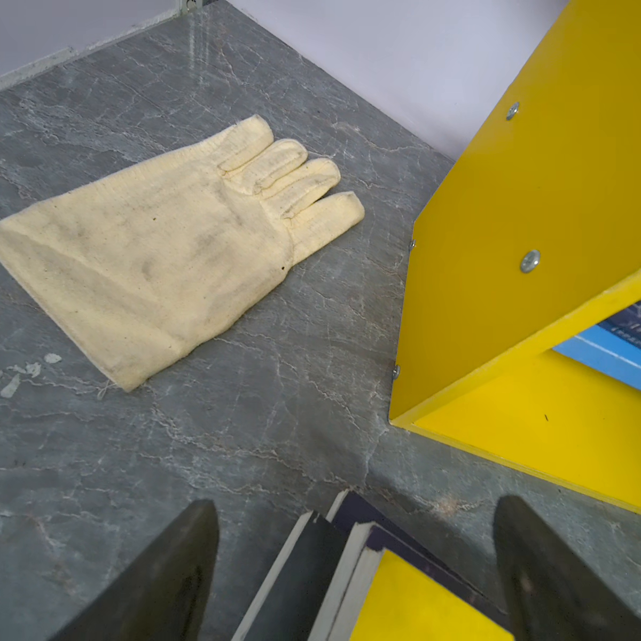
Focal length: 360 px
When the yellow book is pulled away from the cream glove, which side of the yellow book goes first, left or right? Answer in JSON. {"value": "right"}
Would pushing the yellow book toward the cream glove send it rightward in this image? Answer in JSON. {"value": "no"}
